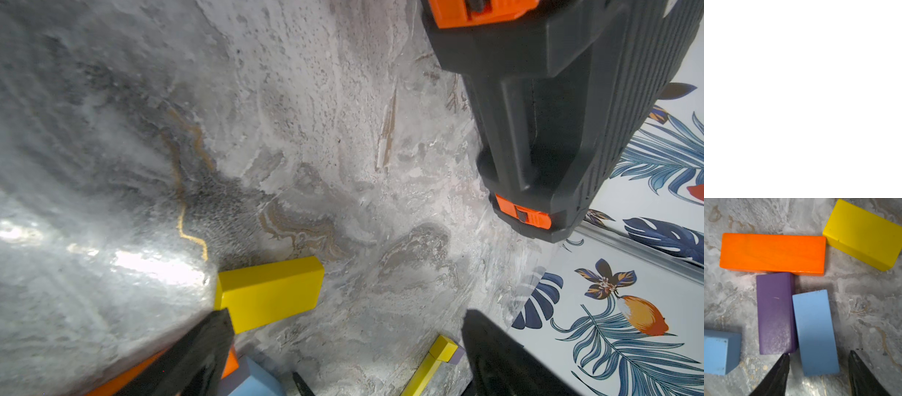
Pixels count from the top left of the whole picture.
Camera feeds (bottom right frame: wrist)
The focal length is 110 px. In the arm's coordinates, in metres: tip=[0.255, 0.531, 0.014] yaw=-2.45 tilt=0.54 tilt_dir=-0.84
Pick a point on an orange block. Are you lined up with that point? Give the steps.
Orange block: at (772, 253)
Spot straight below the gripper: (820, 358)
Gap right in the picture ≈ -0.039 m
Gap up in the picture ≈ 0.082 m
Picture right, in the arm's axes = (cos(yaw), sin(yaw)) = (cos(-2.45), sin(-2.45)) = (-0.770, -0.638)
Picture up, in the arm's axes = (-sin(yaw), cos(yaw)) = (0.638, -0.770)
Move = gap right × picture right + gap up × picture up = -0.039 × (-0.770, -0.638) + 0.082 × (0.638, -0.770) = (0.082, -0.038) m
Goal = tip + move = (0.255, 0.531) + (0.082, -0.038) = (0.337, 0.493) m
Length of the move = √(0.082² + (-0.038)²) = 0.090 m
Lined up (within 0.02 m)? 0.090 ≥ 0.02, so no
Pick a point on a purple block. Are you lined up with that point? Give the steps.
Purple block: at (775, 312)
Spot straight below the gripper: (820, 358)
Gap right in the picture ≈ -0.035 m
Gap up in the picture ≈ 0.037 m
Picture right, in the arm's axes = (cos(yaw), sin(yaw)) = (cos(-2.45), sin(-2.45)) = (-0.770, -0.638)
Picture up, in the arm's axes = (-sin(yaw), cos(yaw)) = (0.638, -0.770)
Move = gap right × picture right + gap up × picture up = -0.035 × (-0.770, -0.638) + 0.037 × (0.638, -0.770) = (0.051, -0.006) m
Goal = tip + move = (0.255, 0.531) + (0.051, -0.006) = (0.306, 0.525) m
Length of the move = √(0.051² + (-0.006)²) = 0.051 m
Lined up (within 0.02 m)? 0.051 ≥ 0.02, so no
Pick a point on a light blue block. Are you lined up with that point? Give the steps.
Light blue block: at (815, 331)
Spot straight below the gripper: (820, 358)
Gap right in the picture ≈ -0.003 m
Gap up in the picture ≈ 0.023 m
Picture right, in the arm's axes = (cos(yaw), sin(yaw)) = (cos(-2.45), sin(-2.45)) = (-0.770, -0.638)
Picture up, in the arm's axes = (-sin(yaw), cos(yaw)) = (0.638, -0.770)
Move = gap right × picture right + gap up × picture up = -0.003 × (-0.770, -0.638) + 0.023 × (0.638, -0.770) = (0.017, -0.016) m
Goal = tip + move = (0.255, 0.531) + (0.017, -0.016) = (0.272, 0.515) m
Length of the move = √(0.017² + (-0.016)²) = 0.023 m
Lined up (within 0.02 m)? 0.023 ≥ 0.02, so no
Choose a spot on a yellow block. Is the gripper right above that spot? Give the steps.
Yellow block: at (865, 233)
Spot straight below the gripper: (820, 358)
Gap right in the picture ≈ 0.035 m
Gap up in the picture ≈ 0.094 m
Picture right, in the arm's axes = (cos(yaw), sin(yaw)) = (cos(-2.45), sin(-2.45)) = (-0.770, -0.638)
Picture up, in the arm's axes = (-sin(yaw), cos(yaw)) = (0.638, -0.770)
Move = gap right × picture right + gap up × picture up = 0.035 × (-0.770, -0.638) + 0.094 × (0.638, -0.770) = (0.033, -0.095) m
Goal = tip + move = (0.255, 0.531) + (0.033, -0.095) = (0.288, 0.436) m
Length of the move = √(0.033² + (-0.095)²) = 0.101 m
Lined up (within 0.02 m)? 0.101 ≥ 0.02, so no
